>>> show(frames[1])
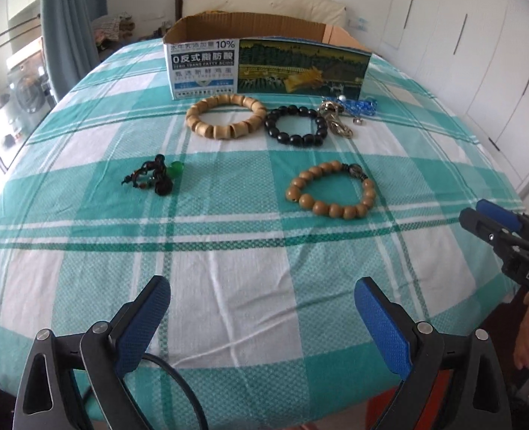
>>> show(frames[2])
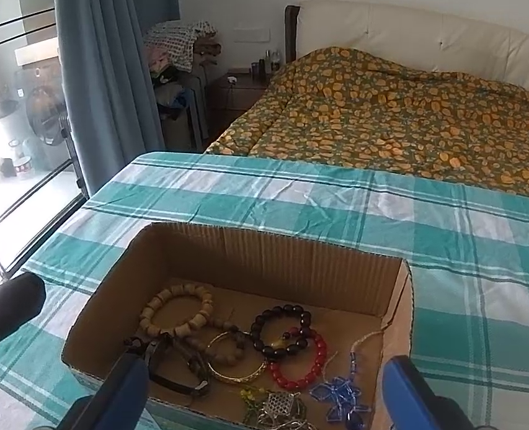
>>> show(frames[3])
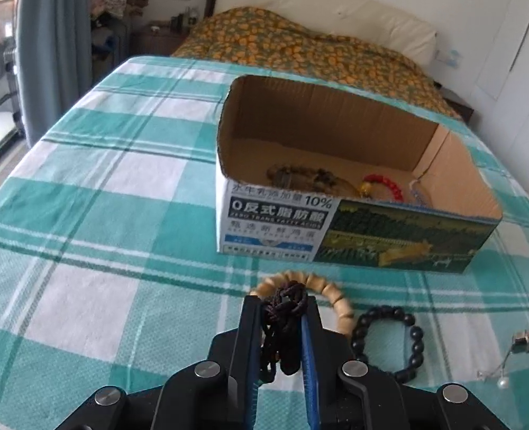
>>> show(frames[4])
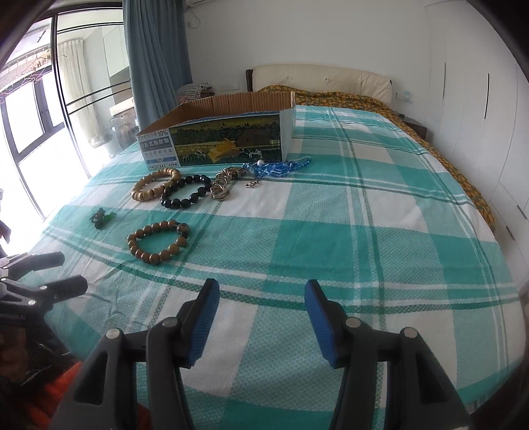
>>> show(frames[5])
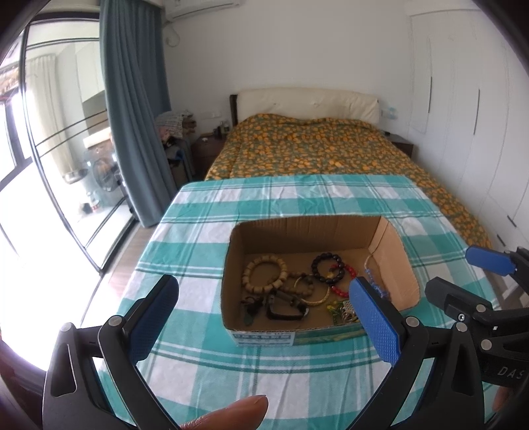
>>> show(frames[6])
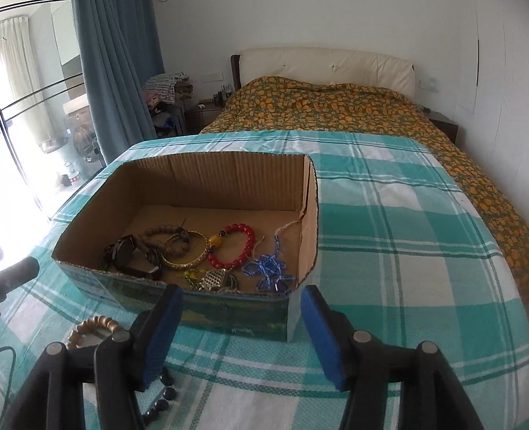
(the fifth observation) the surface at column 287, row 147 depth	1695 millimetres.
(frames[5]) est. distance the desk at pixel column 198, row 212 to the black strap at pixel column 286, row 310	373 millimetres.
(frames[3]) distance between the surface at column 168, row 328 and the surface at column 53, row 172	233 millimetres.
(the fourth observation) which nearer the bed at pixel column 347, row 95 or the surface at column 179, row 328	The surface at column 179, row 328.
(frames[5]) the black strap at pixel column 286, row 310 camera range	313 millimetres.
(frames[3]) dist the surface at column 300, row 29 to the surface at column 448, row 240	2048 millimetres.
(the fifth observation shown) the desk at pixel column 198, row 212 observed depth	562 millimetres.
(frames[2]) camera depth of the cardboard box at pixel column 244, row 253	412 millimetres.
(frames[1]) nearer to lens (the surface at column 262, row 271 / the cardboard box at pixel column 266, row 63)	The surface at column 262, row 271.
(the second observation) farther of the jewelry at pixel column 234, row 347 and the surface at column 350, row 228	The surface at column 350, row 228.
